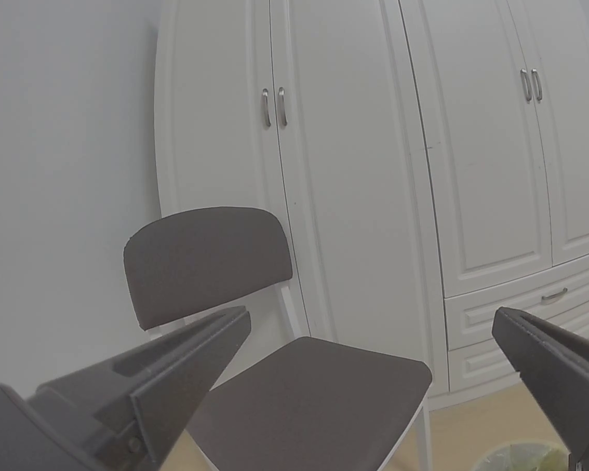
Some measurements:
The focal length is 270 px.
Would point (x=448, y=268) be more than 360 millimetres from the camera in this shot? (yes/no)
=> yes
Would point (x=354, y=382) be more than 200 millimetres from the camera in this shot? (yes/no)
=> yes
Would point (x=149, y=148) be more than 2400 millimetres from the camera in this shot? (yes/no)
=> no
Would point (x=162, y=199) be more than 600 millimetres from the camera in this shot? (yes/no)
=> yes
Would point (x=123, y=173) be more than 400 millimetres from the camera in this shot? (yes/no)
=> yes
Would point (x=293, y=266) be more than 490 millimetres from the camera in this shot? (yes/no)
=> yes
